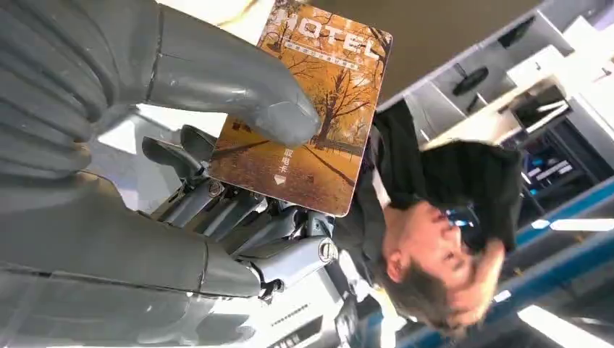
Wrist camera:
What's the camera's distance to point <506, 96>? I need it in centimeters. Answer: approximately 261.9 cm
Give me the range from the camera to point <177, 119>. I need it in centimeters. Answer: approximately 57.5 cm
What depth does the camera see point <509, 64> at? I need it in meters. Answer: approximately 2.578 m
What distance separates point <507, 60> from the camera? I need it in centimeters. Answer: approximately 258.1 cm
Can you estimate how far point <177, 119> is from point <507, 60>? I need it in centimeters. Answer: approximately 289.4 cm
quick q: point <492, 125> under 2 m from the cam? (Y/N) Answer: N
